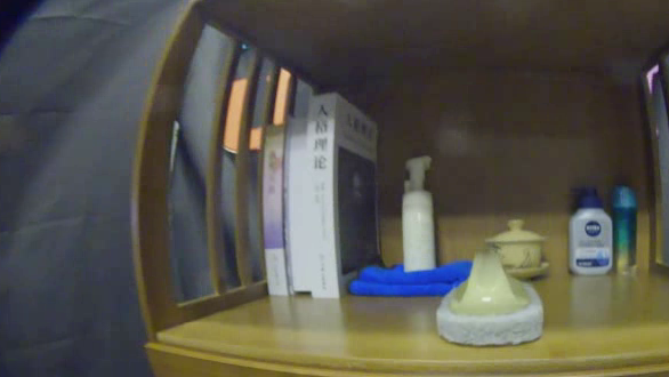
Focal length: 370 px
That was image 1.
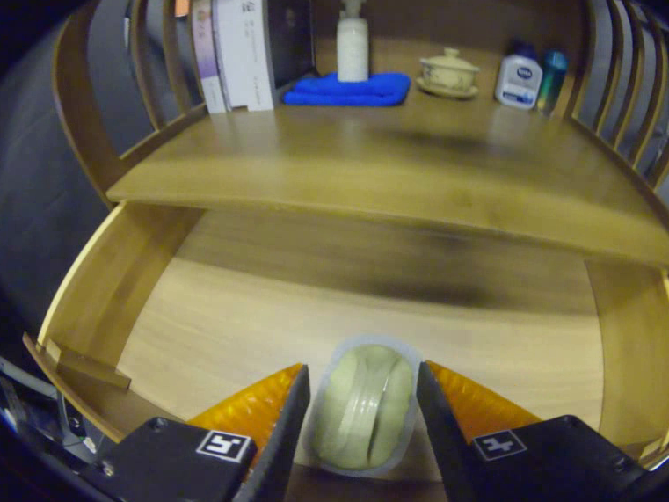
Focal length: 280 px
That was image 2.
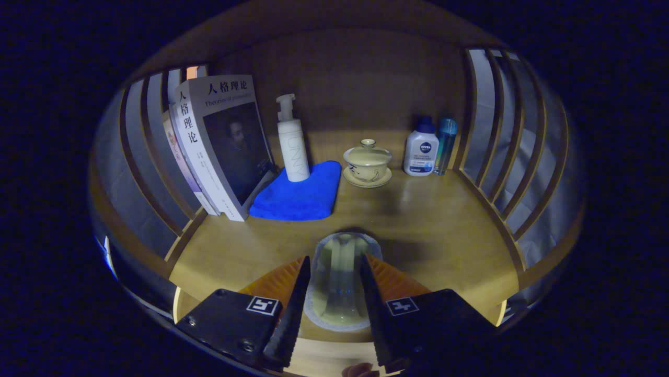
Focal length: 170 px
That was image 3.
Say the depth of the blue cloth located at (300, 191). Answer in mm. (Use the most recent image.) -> Maybe 264 millimetres.
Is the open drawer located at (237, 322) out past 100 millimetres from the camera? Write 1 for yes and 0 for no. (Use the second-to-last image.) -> 1
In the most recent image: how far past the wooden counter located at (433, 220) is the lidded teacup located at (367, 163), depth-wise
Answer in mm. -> by 40 millimetres
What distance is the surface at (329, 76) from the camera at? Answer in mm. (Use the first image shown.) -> Roughly 590 millimetres from the viewpoint.
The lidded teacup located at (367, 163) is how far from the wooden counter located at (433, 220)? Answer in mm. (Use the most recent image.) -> It's about 142 millimetres.
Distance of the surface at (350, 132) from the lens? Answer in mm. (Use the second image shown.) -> I'd say 226 millimetres.
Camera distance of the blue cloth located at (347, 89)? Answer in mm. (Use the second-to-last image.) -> The depth is 276 millimetres.
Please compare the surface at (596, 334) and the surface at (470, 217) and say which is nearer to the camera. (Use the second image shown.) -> The surface at (470, 217).
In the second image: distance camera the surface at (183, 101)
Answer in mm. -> About 271 millimetres.
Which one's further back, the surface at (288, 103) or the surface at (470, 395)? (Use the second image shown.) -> The surface at (288, 103), by depth.
